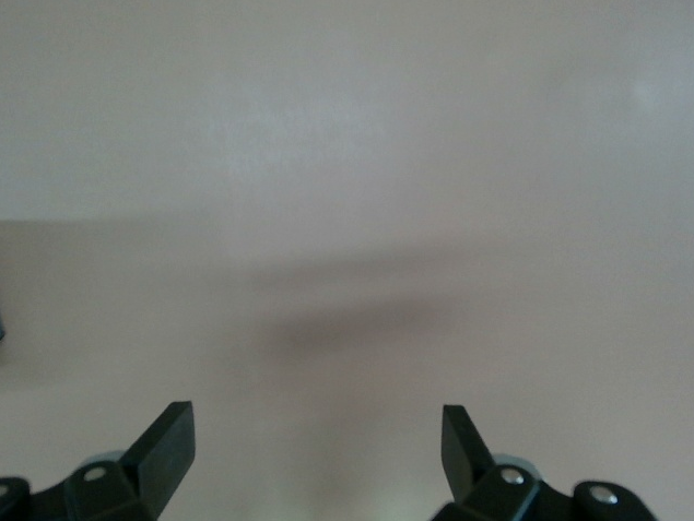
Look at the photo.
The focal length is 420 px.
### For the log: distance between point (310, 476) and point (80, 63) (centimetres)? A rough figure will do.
63

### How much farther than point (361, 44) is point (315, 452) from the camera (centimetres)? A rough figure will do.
9

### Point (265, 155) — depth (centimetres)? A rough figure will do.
54

